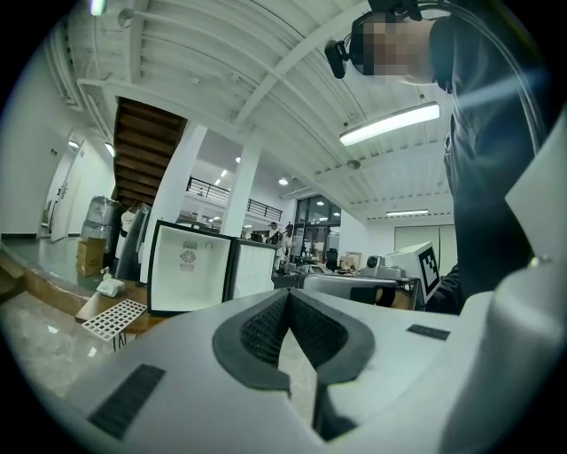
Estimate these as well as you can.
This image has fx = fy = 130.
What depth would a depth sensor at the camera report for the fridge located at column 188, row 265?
The camera sees the fridge located at column 188, row 265 at a depth of 2.4 ft.
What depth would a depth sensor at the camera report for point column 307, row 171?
The camera sees point column 307, row 171 at a depth of 8.7 ft.
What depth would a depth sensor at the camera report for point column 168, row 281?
The camera sees point column 168, row 281 at a depth of 2.1 ft.
